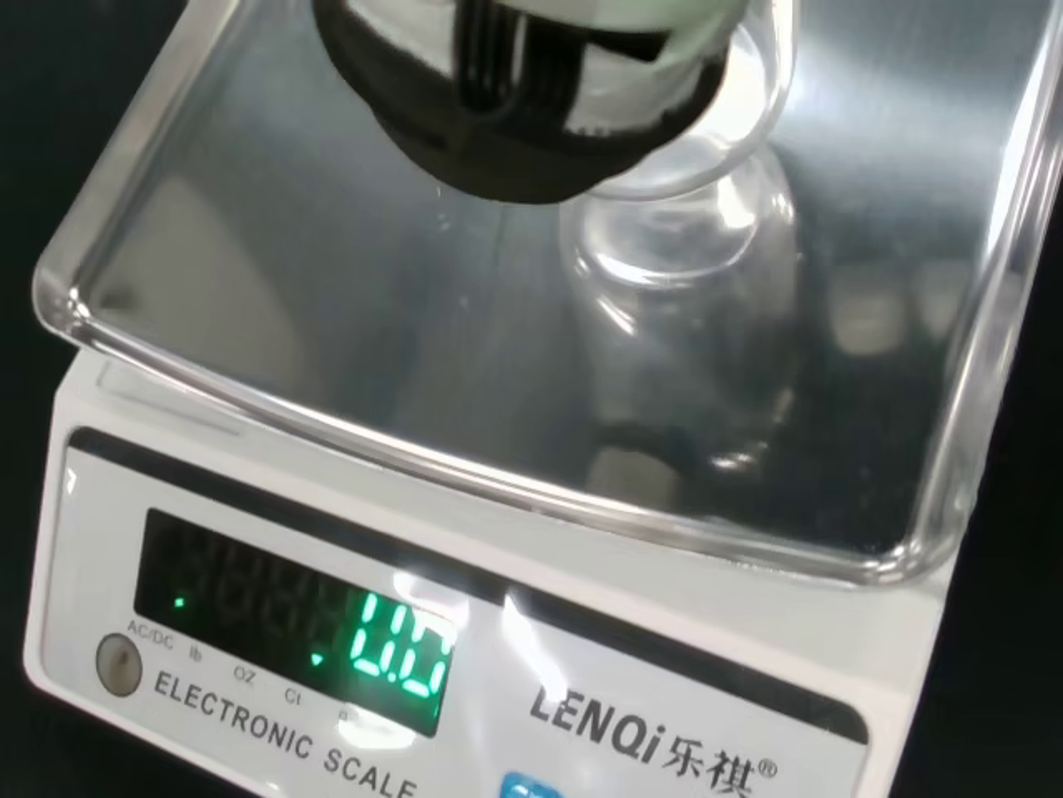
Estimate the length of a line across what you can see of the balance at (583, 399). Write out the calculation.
True span: about 19.3 cm
Opposite edges: (57, 399), (999, 399)
Span in the image = 999 - 57 = 942 px
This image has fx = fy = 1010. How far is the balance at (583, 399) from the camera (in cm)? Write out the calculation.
Distance = focal length * true span / span in the image = 1010 * 19.3 / 942 = 20.7 cm
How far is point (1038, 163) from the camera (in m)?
0.18
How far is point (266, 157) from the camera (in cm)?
21.8
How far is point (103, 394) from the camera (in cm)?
22.6
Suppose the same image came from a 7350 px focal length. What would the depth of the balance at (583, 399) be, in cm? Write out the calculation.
Distance = focal length * true span / span in the image = 7350 * 19.3 / 942 = 150.6 cm
